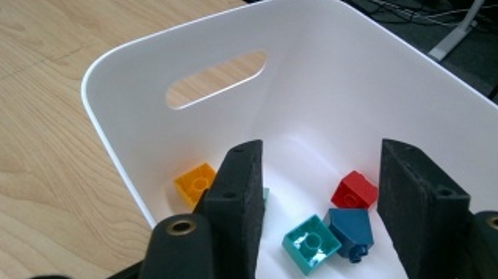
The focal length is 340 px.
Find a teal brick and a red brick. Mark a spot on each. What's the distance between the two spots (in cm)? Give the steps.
Teal brick: pixel (312, 242), depth: about 25.6 cm
Red brick: pixel (354, 188), depth: about 27.4 cm
Offset across the image: about 5.2 cm
Depth offset = 27.4 - 25.6 = 1.8 cm
Straight-line distance = sqrt(offset across the image^2 + depth offset^2) = sqrt(5.2^2 + 1.8^2) = 5.5 cm
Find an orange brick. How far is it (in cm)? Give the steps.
Pixel: (194, 184)
Edge pixels: (182, 196), (207, 163)
Apparent span = sqrt((207 - 182)^2 + (196 - 163)^2) = 41 px
Physical span: about 3.3 cm
Distance = focal length * physical span / apparent span = 340 * 3.3 / 41 = 27.4 cm
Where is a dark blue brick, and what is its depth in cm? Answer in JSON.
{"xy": [351, 229], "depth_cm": 25.3}
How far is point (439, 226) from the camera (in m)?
0.071
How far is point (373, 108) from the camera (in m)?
0.254
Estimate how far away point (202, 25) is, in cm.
20.3
